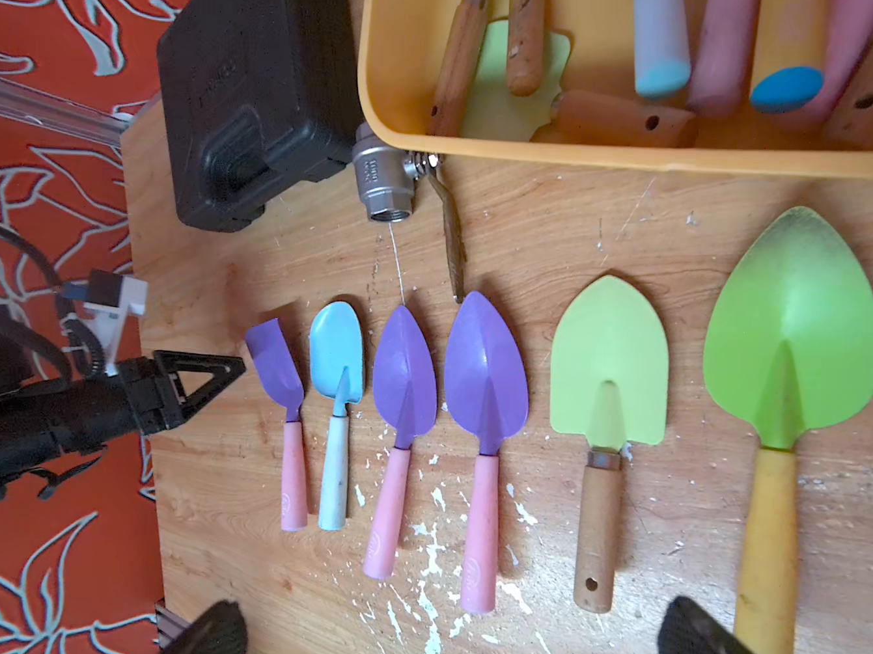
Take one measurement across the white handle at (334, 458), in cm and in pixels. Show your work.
Real size: about 10.1 cm
Edge pixels: (331, 530), (336, 417)
Apparent size = sqrt((336 - 331)^2 + (530 - 417)^2) = 113 px
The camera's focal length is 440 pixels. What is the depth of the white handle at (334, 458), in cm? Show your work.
Distance = focal length * real size / apparent size = 440 * 10.1 / 113 = 39.3 cm
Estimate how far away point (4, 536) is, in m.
0.596
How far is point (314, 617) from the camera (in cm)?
48.2
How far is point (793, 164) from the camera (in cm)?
16.4
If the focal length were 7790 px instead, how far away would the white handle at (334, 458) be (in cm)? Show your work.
Distance = focal length * real size / apparent size = 7790 * 10.1 / 113 = 696.3 cm
